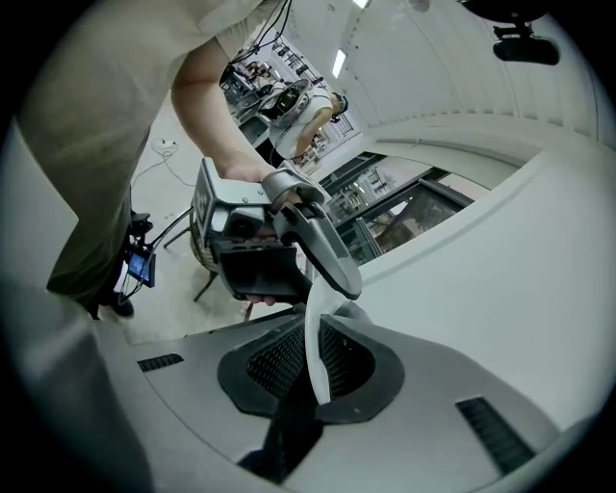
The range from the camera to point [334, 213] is 2.05 m.
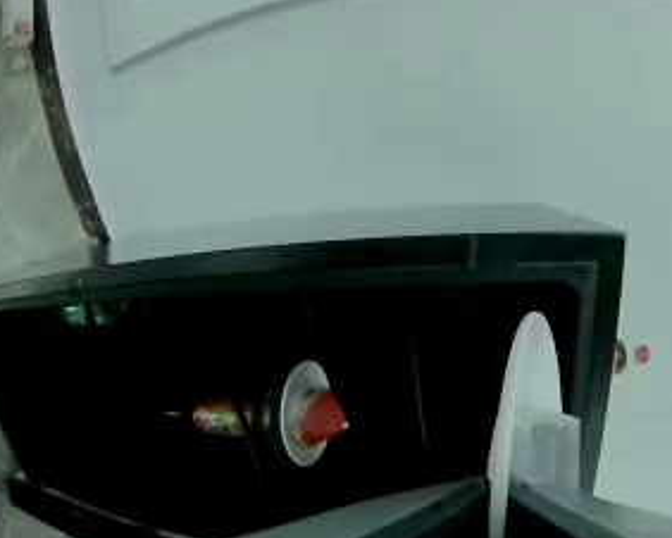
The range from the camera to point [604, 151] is 0.43 m.
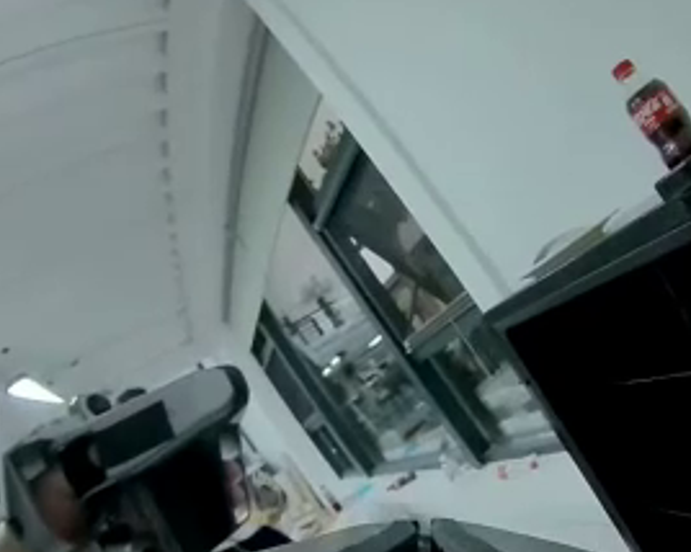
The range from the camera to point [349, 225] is 1.84 m.
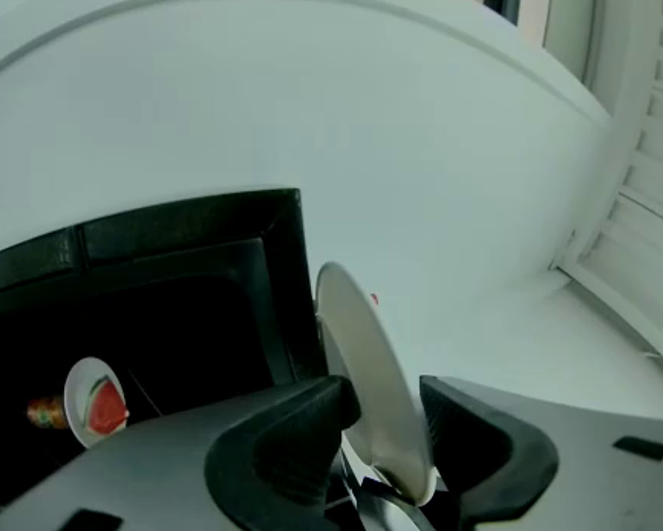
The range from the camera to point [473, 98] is 0.41 m.
